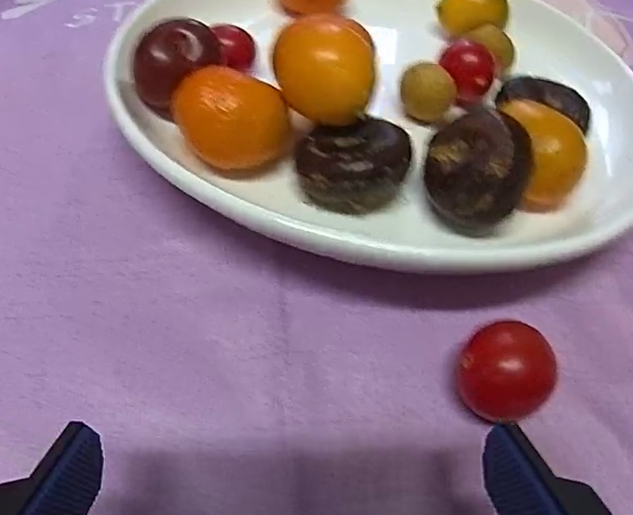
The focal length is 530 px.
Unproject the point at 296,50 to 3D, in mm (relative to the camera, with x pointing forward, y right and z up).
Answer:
(175, -6, 72)

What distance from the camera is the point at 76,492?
94mm

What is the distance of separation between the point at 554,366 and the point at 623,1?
37.4cm

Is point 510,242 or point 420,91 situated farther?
point 420,91

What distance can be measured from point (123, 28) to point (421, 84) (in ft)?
0.451

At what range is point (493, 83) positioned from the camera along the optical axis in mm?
227

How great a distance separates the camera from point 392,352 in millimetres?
164

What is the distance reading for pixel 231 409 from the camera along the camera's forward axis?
0.488 ft

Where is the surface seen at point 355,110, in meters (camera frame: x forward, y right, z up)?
(0.179, 0.014, 0.051)

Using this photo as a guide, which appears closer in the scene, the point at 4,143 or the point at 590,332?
the point at 590,332

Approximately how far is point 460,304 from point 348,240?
5.4 centimetres

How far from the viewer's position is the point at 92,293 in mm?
170

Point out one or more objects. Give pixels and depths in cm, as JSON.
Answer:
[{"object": "white oval plate", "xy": [387, 249], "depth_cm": 14.5}]

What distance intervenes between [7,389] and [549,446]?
171 millimetres

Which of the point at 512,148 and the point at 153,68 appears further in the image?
the point at 153,68

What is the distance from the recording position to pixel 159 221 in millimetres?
191

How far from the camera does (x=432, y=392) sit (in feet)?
0.512

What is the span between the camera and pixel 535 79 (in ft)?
0.721
